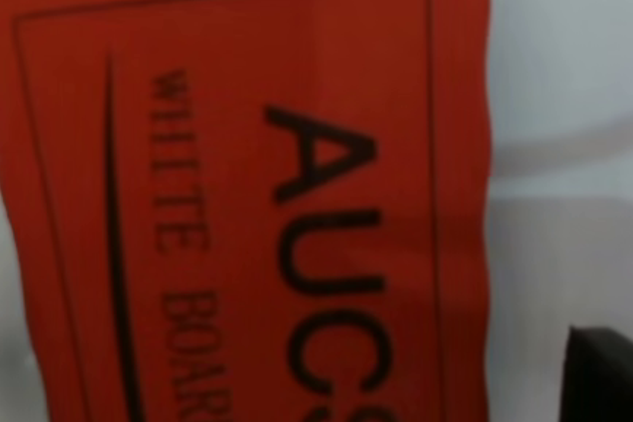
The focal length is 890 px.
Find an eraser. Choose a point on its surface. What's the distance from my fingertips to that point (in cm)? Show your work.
Where the fingertips would meet: pixel (255, 377), depth ≈ 12.0 cm
Eraser: pixel (234, 199), depth ≈ 10.6 cm
Ahead = object depth − fingertip depth = 10.6 − 12.0 = -1.4 cm
Right of the fingertips ≈ -0.3 cm
Down from the fingertips ≈ -2.5 cm
Total distance = √(ahead² + right² + down²) = √((-1.4)² + (-0.3)² + (-2.5)²) = 2.9 cm
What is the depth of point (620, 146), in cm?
12.5
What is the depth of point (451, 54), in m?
0.10
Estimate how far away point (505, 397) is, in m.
0.14
